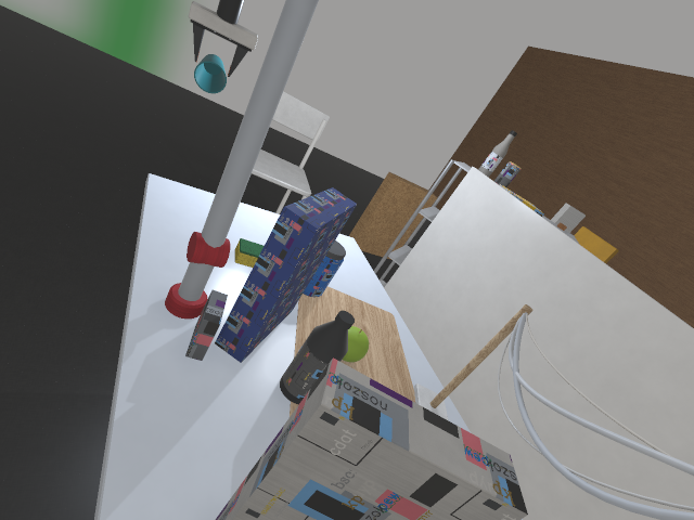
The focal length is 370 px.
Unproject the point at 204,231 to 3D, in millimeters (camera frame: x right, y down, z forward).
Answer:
(-234, -47, 608)

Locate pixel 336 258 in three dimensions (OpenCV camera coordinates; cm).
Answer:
(-2.5, -0.4, 88.0)

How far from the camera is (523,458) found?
1.01m

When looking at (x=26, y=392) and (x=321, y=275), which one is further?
(x=26, y=392)

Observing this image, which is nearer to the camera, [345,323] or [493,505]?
[493,505]

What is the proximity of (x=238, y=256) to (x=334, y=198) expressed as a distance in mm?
324

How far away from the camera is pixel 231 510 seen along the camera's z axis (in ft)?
1.23

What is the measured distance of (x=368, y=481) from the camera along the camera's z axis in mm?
299

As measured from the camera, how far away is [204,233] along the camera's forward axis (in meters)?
0.61

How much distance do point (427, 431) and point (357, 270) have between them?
2.938 feet

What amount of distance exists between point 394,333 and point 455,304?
0.40 metres

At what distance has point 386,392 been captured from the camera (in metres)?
0.32

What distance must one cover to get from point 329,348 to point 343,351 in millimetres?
27

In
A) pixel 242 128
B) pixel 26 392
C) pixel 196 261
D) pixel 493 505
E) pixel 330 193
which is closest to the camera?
pixel 493 505

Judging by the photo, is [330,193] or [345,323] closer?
[345,323]

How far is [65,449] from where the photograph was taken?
1.01m

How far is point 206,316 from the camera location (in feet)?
1.91

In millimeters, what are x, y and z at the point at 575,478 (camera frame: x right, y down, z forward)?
(278, 267, 452)

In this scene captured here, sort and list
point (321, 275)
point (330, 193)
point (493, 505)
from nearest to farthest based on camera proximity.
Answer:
point (493, 505) < point (330, 193) < point (321, 275)

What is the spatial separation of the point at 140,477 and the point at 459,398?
100.4 cm

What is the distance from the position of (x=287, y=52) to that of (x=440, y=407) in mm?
749

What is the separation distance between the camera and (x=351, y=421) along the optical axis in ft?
0.90

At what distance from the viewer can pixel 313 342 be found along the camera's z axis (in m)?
0.60
